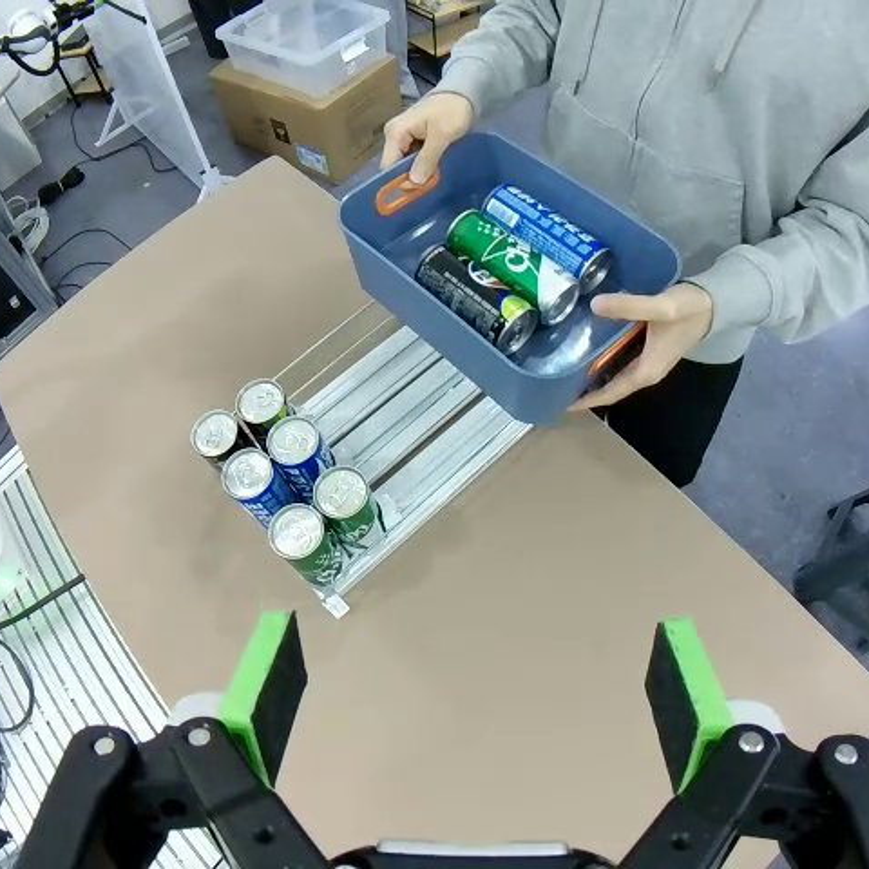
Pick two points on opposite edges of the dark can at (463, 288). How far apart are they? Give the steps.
True size ≈ 12.0 cm
Edge pixels: (422, 258), (529, 338)
Size in pixels = √((529 - 422)² + (338 - 258)²) = 134 px
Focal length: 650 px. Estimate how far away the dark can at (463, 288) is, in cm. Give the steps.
Distance from the camera = focal length · true size / size in pixels = 650 · 12.0 / 134 = 58.2 cm
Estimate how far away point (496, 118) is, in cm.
226.2
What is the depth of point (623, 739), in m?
0.615
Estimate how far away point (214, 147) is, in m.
2.264
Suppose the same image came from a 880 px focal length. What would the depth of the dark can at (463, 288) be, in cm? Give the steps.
Distance from the camera = focal length · true size / size in pixels = 880 · 12.0 / 134 = 78.8 cm
